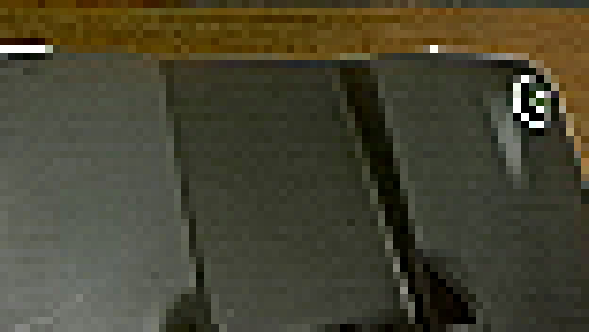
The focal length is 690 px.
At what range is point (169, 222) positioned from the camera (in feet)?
1.628

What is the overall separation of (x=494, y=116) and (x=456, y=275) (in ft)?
0.559

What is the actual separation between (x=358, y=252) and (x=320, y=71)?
17.6 cm

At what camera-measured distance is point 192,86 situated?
1.897 feet

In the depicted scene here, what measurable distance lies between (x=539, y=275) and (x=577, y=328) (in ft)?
0.211

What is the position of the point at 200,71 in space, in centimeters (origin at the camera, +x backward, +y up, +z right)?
(-58.6, 8.1, -8.0)

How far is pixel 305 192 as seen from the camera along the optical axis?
0.585 metres

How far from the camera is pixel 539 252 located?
2.112 ft

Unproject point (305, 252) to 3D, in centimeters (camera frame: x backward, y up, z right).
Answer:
(-56.4, -7.1, 1.0)

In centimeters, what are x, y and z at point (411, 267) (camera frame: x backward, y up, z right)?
(-58.2, -8.6, 9.9)

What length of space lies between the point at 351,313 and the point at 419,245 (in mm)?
81

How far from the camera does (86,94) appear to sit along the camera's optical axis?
500mm

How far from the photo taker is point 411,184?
592mm

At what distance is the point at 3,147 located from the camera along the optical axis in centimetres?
46.8

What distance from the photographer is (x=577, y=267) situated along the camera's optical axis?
66.6 cm

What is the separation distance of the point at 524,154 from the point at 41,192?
0.444 meters

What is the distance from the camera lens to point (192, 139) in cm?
56.2

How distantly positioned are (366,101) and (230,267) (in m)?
0.197
